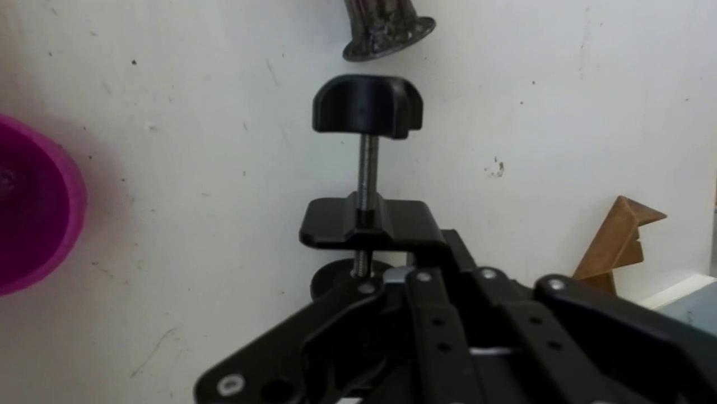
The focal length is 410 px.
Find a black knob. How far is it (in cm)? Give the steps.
Position in the image: (364, 104)
Edges: (314, 102), (422, 109)
Size in pixels = √((422 − 314)² + (109 − 102)²) = 108 px
Physical size ≈ 3.7 cm
Depth = focal length × physical size ÷ size in pixels = 410 × 3.7 ÷ 108 = 14.0 cm
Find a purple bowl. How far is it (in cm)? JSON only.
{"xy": [43, 192], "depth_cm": 15.8}
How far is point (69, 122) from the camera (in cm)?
16.1
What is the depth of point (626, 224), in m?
0.244
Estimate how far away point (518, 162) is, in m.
0.231
